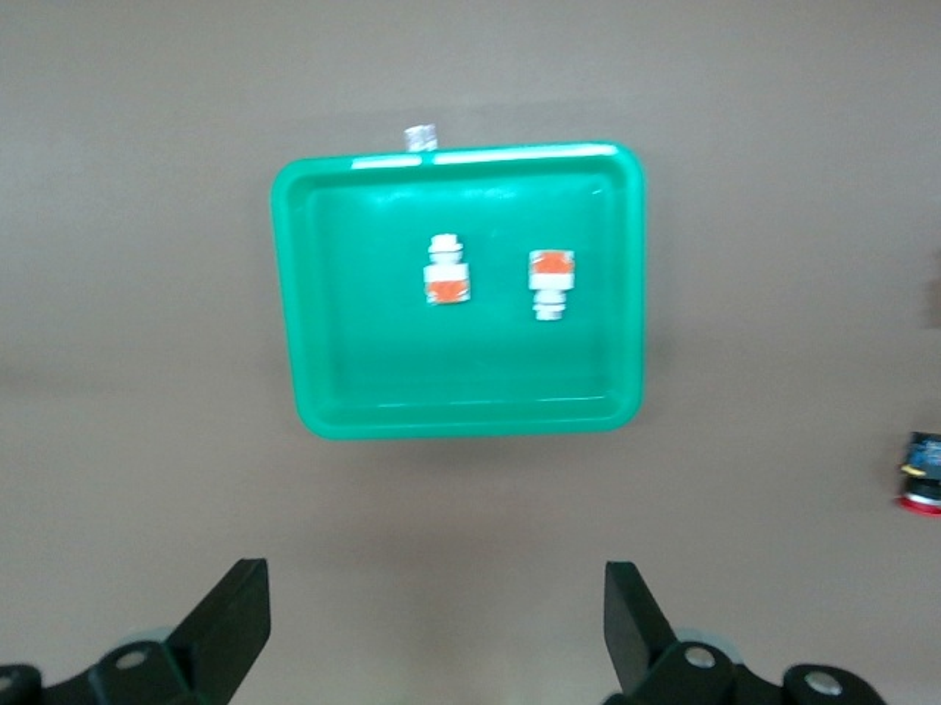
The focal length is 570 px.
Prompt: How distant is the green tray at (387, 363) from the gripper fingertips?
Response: 414 mm

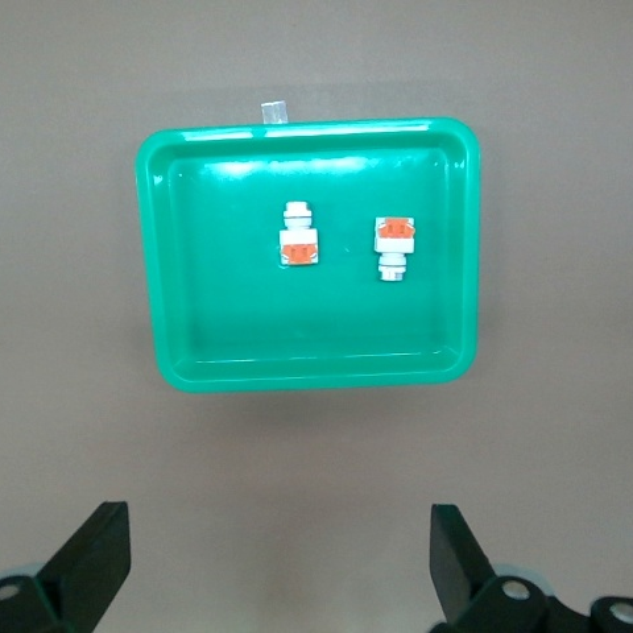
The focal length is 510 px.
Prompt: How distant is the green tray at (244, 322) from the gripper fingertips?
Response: 397 mm

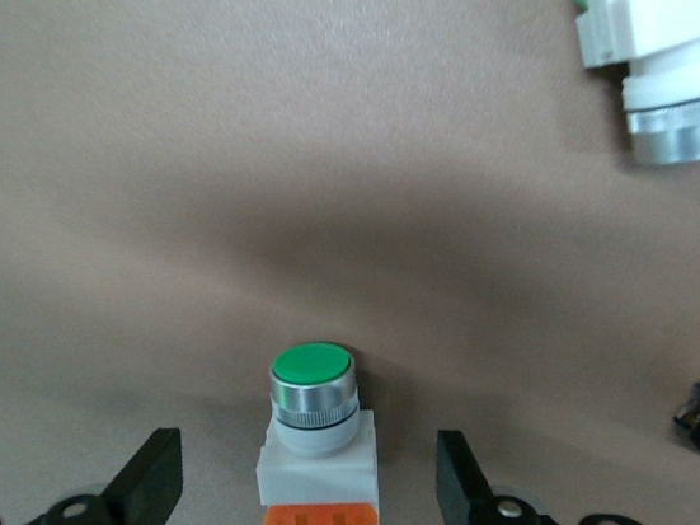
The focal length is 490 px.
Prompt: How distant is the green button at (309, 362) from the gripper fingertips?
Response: 32 mm

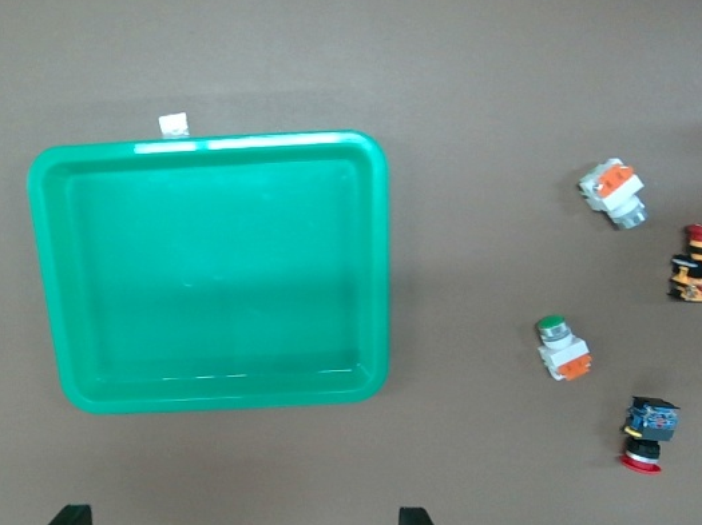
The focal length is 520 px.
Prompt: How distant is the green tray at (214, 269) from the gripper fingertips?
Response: 381 mm

